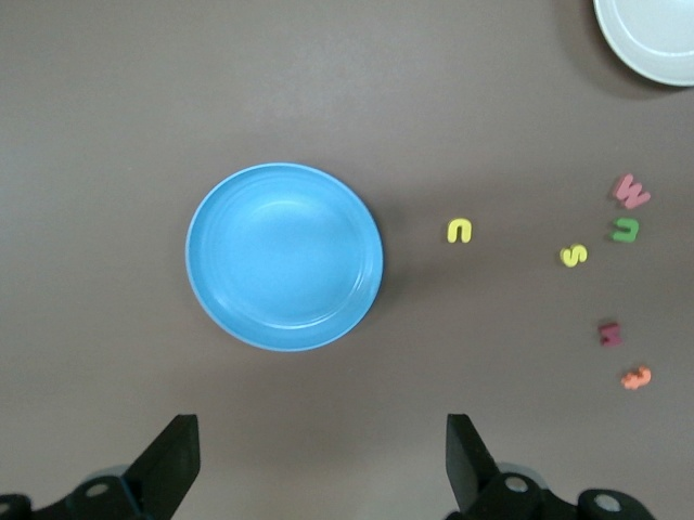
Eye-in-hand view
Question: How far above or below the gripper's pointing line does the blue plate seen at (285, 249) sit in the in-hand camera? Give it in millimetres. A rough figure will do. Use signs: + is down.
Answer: -54

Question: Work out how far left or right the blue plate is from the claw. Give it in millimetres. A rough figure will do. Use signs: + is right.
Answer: -57

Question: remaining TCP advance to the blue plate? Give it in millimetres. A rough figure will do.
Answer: 279

